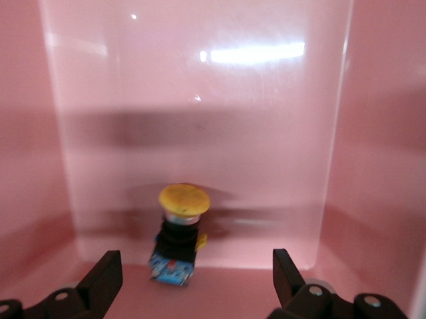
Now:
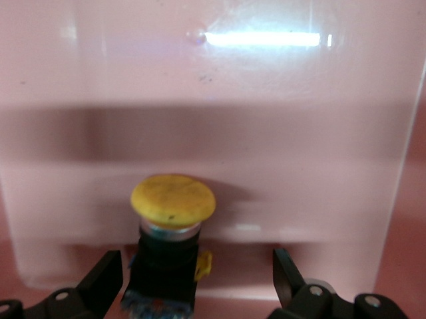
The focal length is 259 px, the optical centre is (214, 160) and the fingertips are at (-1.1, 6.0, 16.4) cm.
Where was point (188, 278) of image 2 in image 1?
[191, 248]
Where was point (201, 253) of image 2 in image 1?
[200, 234]
